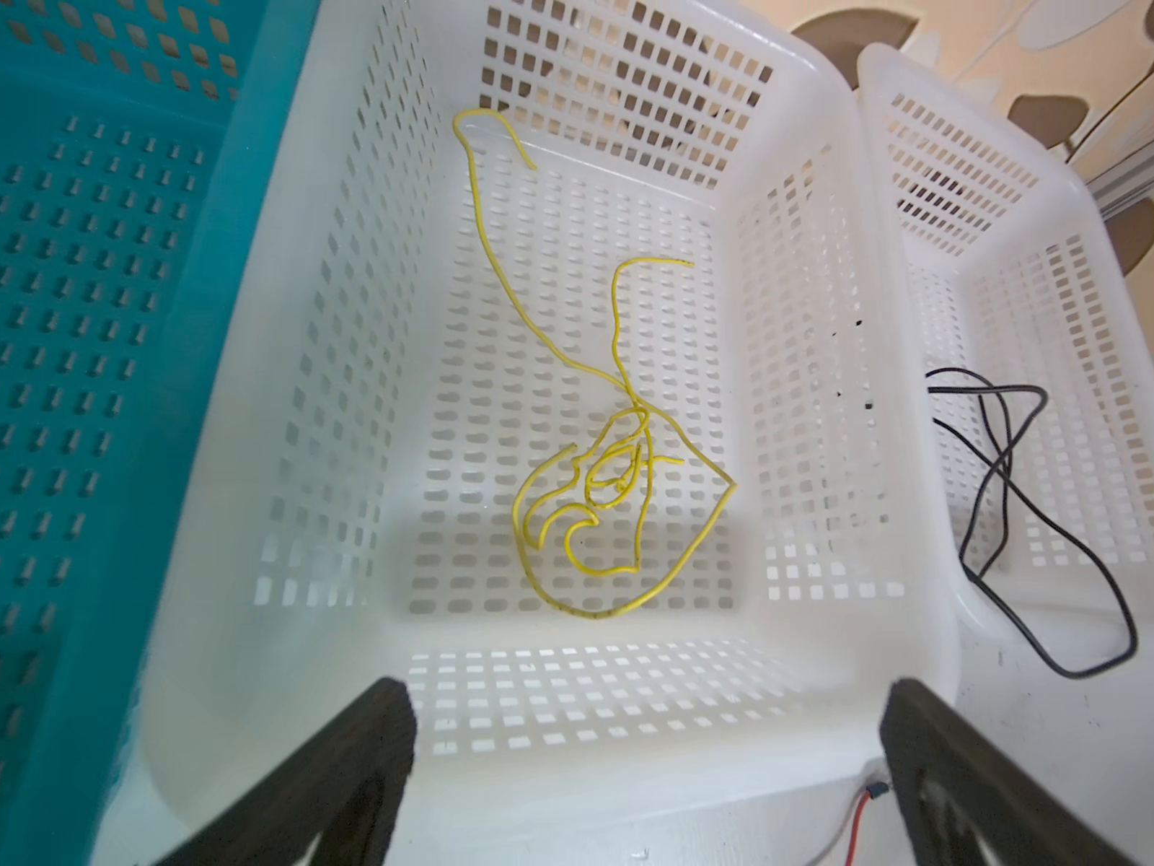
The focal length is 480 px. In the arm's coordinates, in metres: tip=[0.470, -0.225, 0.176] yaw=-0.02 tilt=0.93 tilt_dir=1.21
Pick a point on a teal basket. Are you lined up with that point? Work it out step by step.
Teal basket: at (125, 103)
Spot straight below the gripper: (539, 683)
Gap right in the image ≈ -0.201 m
Gap up in the image ≈ 0.232 m
Image right, in the arm's axes = (cos(yaw), sin(yaw)) = (cos(-0.02), sin(-0.02)) = (1.000, -0.020)
Image up, in the arm's axes = (-sin(yaw), cos(yaw)) = (0.020, 1.000)
Move = gap right × image right + gap up × image up = -0.201 × (1.000, -0.020) + 0.232 × (0.020, 1.000) = (-0.196, 0.236) m
Goal = tip + move = (0.470, -0.225) + (-0.196, 0.236) = (0.274, 0.011) m
Distance to move = √((-0.196)² + 0.236²) = 0.307 m
Lined up (within 0.02 m)? 0.307 ≥ 0.02, so no
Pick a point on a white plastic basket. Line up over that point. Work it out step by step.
White plastic basket: at (394, 401)
Spot straight below the gripper: (539, 683)
Gap right in the image ≈ -0.066 m
Gap up in the image ≈ 0.110 m
Image right, in the arm's axes = (cos(yaw), sin(yaw)) = (cos(-0.02), sin(-0.02)) = (1.000, -0.020)
Image up, in the arm's axes = (-sin(yaw), cos(yaw)) = (0.020, 1.000)
Move = gap right × image right + gap up × image up = -0.066 × (1.000, -0.020) + 0.110 × (0.020, 1.000) = (-0.064, 0.111) m
Goal = tip + move = (0.470, -0.225) + (-0.064, 0.111) = (0.406, -0.114) m
Distance to move = √((-0.064)² + 0.111²) = 0.128 m
Lined up to begin with (within 0.02 m)? 0.128 ≥ 0.02, so no
